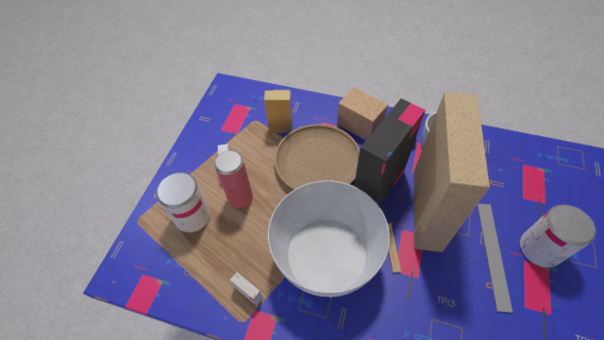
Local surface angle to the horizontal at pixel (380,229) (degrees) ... 80 degrees
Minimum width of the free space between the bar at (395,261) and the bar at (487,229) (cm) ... 16.0cm
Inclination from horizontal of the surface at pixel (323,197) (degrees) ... 76 degrees
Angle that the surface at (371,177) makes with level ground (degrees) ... 90 degrees
